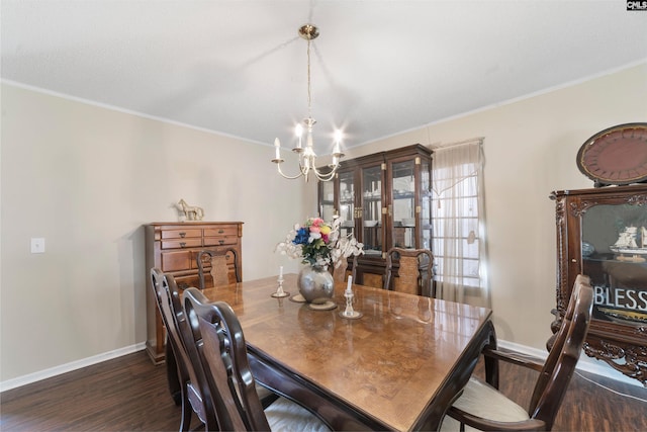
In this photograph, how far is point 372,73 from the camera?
2.01 m

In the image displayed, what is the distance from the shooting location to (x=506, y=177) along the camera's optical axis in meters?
2.51

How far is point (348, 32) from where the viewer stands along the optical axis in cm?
159

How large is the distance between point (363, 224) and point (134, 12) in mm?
2673

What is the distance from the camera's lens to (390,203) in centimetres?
296

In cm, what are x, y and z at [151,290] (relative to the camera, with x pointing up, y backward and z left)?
(-77, -261, 177)

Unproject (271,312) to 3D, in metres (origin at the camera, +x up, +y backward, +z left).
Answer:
(-0.57, -1.51, 0.31)

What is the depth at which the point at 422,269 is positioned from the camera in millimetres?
2715

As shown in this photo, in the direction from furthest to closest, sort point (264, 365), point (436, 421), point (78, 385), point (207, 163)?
point (207, 163) → point (78, 385) → point (264, 365) → point (436, 421)

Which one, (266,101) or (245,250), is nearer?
(266,101)

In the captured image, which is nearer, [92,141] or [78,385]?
[78,385]

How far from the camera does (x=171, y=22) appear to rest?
1.50 m

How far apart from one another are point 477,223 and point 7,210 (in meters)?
4.17

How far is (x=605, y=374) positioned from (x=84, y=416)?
3.87m

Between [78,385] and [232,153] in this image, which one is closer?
[78,385]

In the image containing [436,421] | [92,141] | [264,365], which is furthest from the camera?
[92,141]

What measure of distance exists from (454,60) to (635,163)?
1.37 m

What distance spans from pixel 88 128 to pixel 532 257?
4.33m

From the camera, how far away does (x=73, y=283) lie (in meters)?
2.31

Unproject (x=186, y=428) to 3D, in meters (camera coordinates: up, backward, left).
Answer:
(-1.20, -1.44, 0.77)

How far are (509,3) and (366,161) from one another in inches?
75.3

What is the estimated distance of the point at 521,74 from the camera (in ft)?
6.75

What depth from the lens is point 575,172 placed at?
2.15 metres
